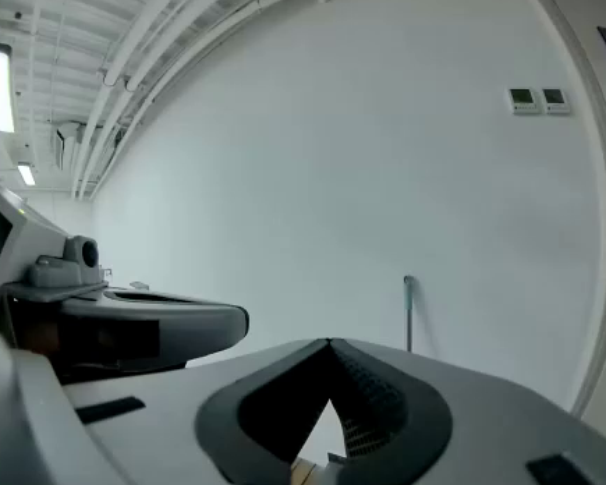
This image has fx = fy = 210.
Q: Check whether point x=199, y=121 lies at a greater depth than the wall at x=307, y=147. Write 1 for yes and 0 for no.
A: 1
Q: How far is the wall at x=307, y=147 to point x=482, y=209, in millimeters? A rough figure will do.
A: 618 mm
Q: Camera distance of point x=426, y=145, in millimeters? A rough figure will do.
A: 514 mm
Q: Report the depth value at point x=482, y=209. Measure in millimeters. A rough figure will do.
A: 450 mm
